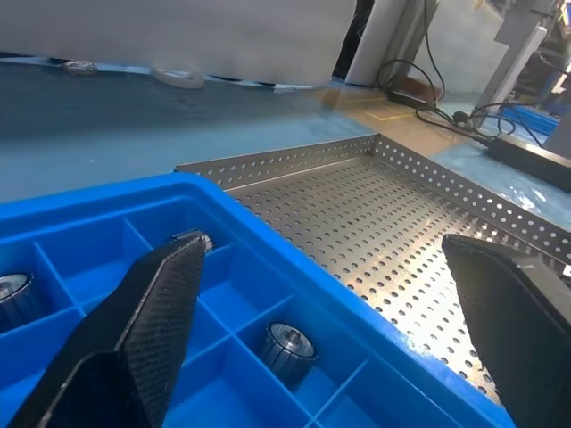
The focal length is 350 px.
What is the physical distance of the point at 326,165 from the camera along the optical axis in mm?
503

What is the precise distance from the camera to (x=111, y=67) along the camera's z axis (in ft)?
1.806

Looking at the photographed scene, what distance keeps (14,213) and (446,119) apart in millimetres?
1078

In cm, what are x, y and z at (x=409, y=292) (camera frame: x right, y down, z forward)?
(11.3, 7.1, 31.3)

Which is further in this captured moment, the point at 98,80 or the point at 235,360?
the point at 98,80

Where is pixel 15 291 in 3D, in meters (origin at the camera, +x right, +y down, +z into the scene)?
(-0.137, 0.040, 0.178)

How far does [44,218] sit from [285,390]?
16.0cm

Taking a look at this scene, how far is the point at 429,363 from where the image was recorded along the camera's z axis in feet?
0.586

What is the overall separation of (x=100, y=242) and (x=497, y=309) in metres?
0.219

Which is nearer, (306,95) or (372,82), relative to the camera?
(306,95)

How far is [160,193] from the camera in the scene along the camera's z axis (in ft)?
0.808

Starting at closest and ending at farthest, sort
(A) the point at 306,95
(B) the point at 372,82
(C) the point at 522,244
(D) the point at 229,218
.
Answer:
(D) the point at 229,218 → (C) the point at 522,244 → (A) the point at 306,95 → (B) the point at 372,82

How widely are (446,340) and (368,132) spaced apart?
1.671 ft

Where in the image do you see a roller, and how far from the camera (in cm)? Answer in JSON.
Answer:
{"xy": [287, 343], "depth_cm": 19.6}

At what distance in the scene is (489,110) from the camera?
953mm

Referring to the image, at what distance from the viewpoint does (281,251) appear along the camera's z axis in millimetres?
223

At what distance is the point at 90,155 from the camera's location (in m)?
0.346

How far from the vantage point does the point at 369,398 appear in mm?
195
